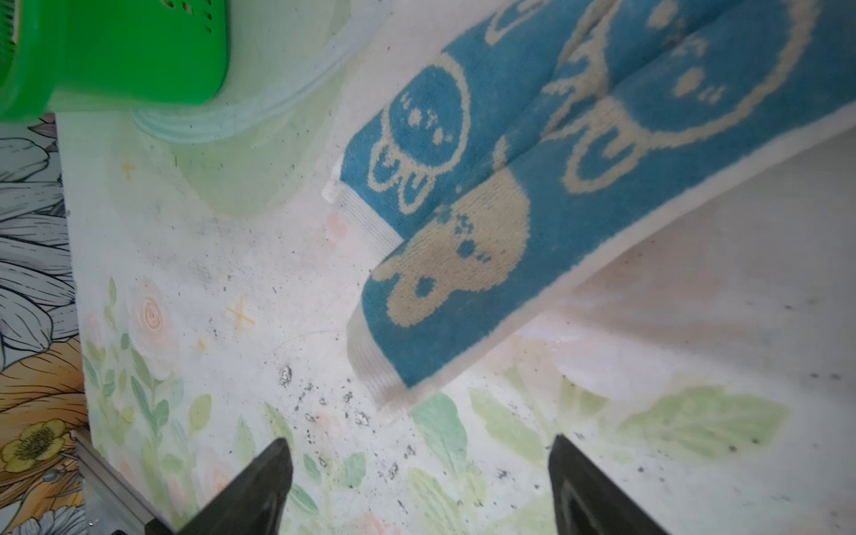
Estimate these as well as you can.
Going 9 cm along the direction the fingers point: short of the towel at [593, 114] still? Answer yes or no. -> No.
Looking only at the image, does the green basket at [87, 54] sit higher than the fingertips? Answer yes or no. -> Yes.
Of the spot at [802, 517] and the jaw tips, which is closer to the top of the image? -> The jaw tips.
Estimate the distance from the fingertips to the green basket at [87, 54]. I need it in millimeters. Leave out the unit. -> 213
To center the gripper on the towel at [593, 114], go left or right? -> right
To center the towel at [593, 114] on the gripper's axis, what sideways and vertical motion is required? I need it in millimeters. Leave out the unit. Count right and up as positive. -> 59, 89
